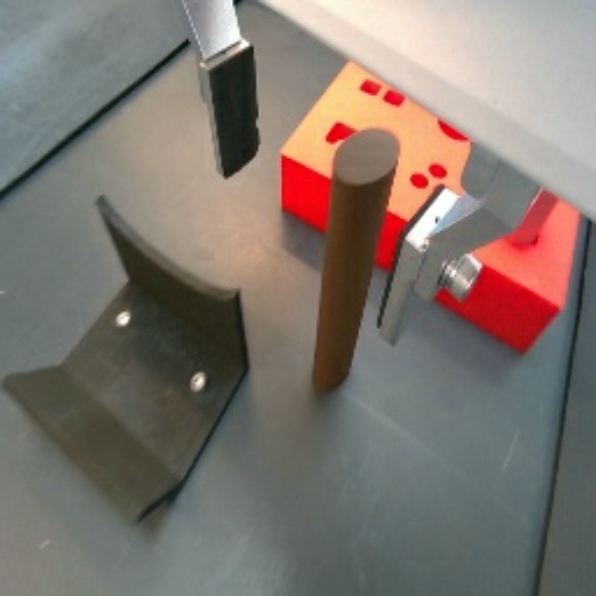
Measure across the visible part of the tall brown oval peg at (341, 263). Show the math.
Physical span: about 15.1 cm
Opposite edges: (314, 386), (372, 132)
Span in the image = sqrt((372 - 314)^2 + (386 - 132)^2) = 261 px
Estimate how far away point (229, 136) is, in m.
0.169
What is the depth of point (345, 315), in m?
0.206
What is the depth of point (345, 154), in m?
0.155
